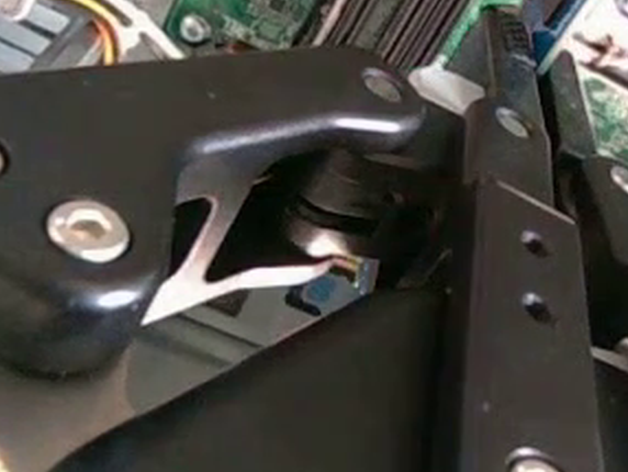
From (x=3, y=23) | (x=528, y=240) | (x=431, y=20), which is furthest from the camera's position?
(x=3, y=23)

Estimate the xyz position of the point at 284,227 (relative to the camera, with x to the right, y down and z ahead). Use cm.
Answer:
(-0.4, -0.1, 11.5)

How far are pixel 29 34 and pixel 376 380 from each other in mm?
205

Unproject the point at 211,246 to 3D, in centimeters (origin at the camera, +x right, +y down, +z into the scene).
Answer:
(-1.1, 0.1, 10.4)

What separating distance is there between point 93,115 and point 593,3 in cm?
9.8

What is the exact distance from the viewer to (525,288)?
0.286ft

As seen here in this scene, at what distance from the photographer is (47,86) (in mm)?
91

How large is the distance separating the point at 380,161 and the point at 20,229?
50 mm

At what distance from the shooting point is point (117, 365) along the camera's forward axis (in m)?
0.082

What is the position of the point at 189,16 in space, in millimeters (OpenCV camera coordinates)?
(-33, -60, 238)

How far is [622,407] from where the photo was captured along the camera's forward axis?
0.088m

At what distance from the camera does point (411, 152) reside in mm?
116

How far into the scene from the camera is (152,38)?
23.2 centimetres

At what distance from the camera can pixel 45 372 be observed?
7.8 centimetres

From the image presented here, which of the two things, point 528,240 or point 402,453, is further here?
point 528,240

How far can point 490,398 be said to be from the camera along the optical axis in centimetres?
7.3

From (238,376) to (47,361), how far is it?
1.5 cm

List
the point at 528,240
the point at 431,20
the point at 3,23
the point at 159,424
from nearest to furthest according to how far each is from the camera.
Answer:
the point at 159,424 < the point at 528,240 < the point at 431,20 < the point at 3,23

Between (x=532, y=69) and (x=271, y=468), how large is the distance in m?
0.100

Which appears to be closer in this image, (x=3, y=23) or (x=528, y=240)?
(x=528, y=240)

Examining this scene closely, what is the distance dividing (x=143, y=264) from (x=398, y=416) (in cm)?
2.6

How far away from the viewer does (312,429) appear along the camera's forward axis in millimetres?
74
